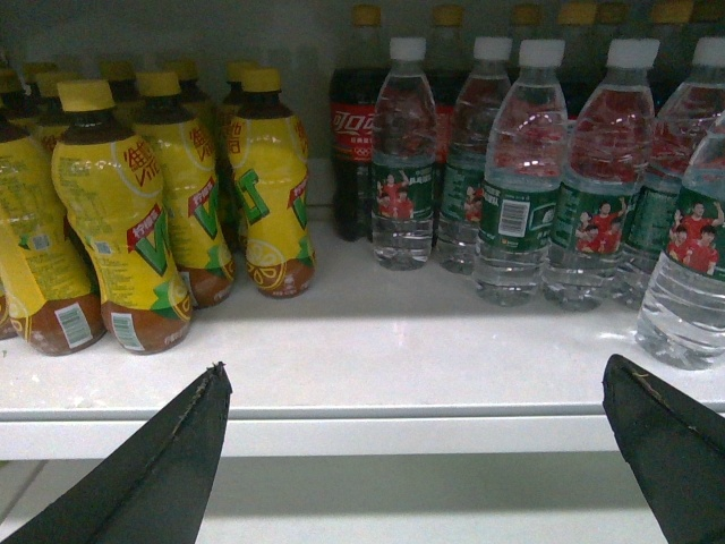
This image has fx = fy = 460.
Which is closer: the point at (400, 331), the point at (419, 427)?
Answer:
point at (419, 427)
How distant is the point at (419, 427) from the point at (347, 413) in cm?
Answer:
5.2
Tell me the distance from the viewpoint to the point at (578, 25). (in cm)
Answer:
40.8
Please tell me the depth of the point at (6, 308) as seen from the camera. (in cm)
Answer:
37.1
